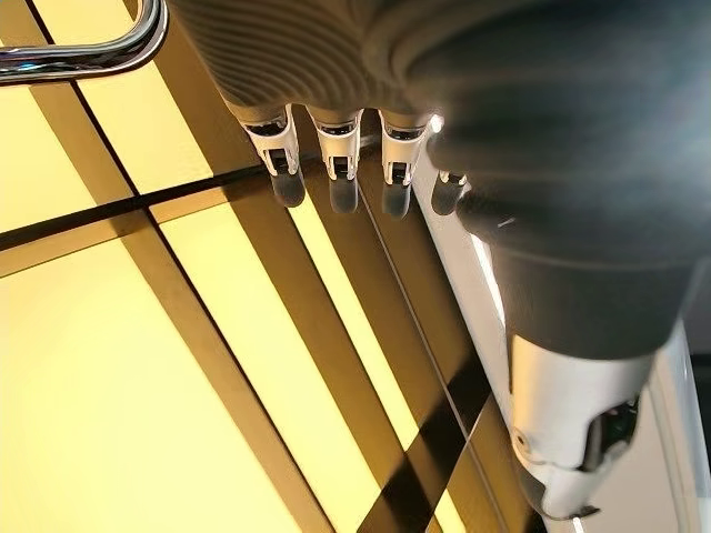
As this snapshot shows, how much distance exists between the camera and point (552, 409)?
103 millimetres

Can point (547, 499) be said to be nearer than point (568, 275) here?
No

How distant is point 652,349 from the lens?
79 mm

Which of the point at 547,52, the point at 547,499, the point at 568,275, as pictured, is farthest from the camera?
the point at 547,499

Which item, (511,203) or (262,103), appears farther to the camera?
(262,103)

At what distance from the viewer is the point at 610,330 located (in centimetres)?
7.7

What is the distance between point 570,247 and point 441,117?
0.113 ft

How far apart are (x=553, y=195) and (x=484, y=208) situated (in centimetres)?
1.3

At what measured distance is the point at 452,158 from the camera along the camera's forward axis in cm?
6.8

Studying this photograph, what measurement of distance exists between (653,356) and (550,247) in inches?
1.73

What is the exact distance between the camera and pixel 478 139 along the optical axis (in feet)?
0.20

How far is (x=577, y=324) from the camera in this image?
79 mm

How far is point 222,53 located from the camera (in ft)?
0.26

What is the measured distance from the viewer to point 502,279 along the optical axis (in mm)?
82

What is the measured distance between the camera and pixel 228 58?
3.13 inches

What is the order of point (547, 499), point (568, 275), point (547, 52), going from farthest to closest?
point (547, 499) → point (568, 275) → point (547, 52)

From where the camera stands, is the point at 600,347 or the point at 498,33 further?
the point at 600,347

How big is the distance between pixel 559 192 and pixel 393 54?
38 mm

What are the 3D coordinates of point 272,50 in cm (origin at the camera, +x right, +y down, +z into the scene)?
(-1.9, -5.0, 7.4)

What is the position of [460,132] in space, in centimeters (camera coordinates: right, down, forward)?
(1.8, -2.8, 6.4)

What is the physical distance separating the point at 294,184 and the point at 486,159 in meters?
0.15

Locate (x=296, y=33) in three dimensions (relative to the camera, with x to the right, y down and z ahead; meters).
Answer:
(-0.013, -0.050, 0.069)

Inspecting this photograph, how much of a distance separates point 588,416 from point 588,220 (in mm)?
67
